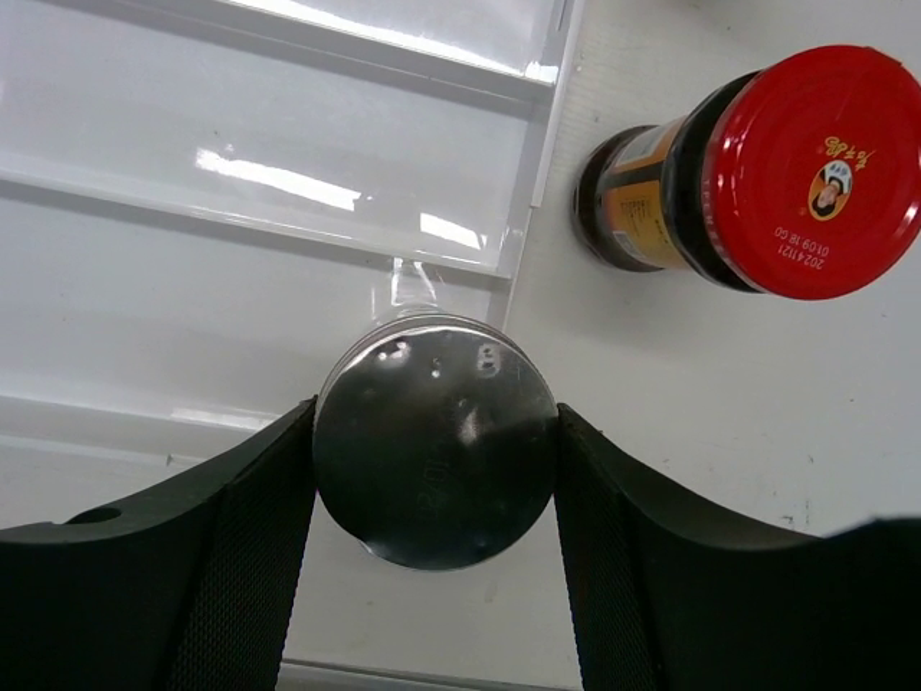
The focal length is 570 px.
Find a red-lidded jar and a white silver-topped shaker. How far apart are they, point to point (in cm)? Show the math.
Red-lidded jar: pixel (763, 180), depth ~ 14.7 cm
White silver-topped shaker: pixel (435, 444), depth ~ 12.7 cm
Difference across the image ~ 10.8 cm
Depth difference = 14.7 - 12.7 = 2.0 cm
Distance = sqrt(difference across the image**2 + depth difference**2) = sqrt(10.8**2 + 2.0**2) = 11.0 cm
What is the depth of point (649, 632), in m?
0.07
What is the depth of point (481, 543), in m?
0.13
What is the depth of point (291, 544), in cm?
12.1
